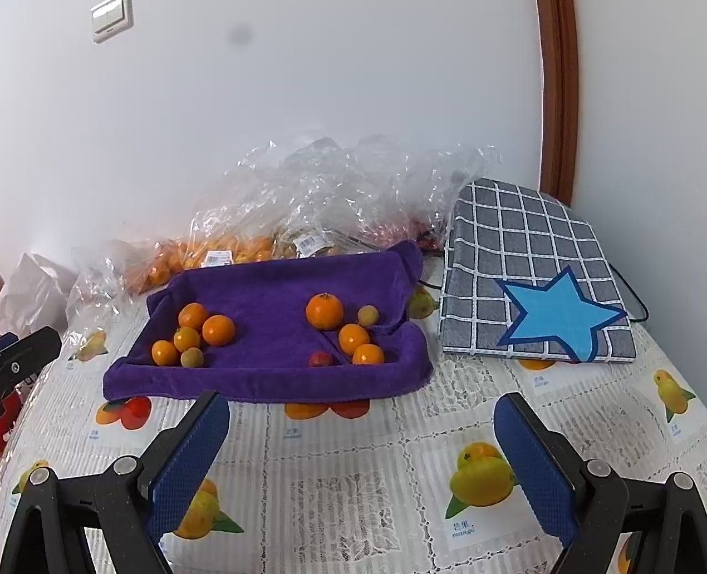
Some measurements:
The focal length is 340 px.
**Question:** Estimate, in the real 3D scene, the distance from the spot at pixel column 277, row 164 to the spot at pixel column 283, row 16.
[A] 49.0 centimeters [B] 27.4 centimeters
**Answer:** [B] 27.4 centimeters

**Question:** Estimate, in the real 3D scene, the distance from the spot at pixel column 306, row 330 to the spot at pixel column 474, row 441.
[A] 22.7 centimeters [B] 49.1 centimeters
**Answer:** [A] 22.7 centimeters

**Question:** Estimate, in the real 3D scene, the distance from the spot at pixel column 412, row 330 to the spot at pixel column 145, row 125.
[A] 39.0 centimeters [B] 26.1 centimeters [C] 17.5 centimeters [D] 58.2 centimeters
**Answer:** [D] 58.2 centimeters

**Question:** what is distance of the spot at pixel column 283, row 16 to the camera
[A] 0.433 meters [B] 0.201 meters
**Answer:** [A] 0.433 meters

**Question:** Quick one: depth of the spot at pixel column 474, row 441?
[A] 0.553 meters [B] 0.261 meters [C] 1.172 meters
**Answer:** [B] 0.261 meters

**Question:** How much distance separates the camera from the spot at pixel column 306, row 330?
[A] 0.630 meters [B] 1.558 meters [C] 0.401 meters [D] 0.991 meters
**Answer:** [C] 0.401 meters

